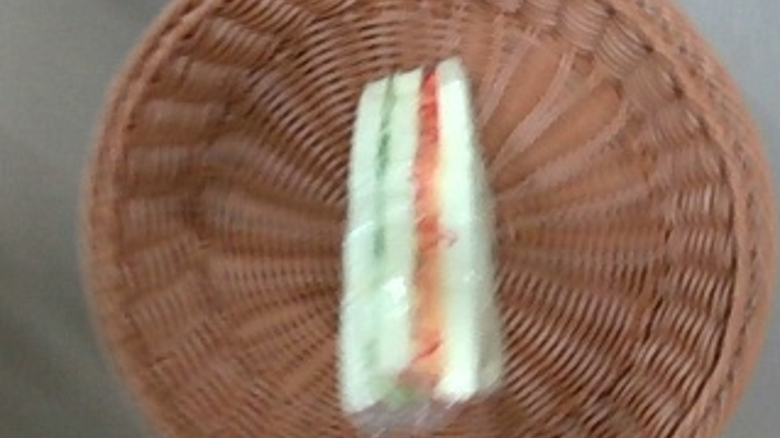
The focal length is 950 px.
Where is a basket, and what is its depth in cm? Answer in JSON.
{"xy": [622, 148], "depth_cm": 41.7}
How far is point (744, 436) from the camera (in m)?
0.456
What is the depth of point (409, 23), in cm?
41.7
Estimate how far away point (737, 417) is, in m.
0.454
